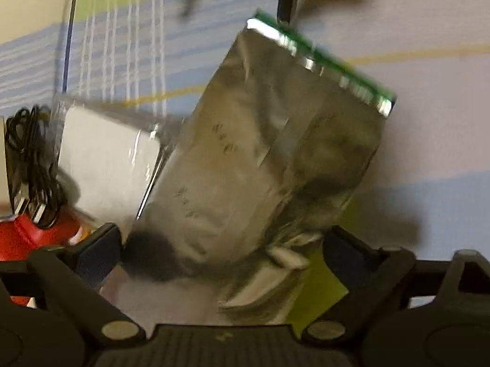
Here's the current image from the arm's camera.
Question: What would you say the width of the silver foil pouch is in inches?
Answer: It's about 2.9 inches across.

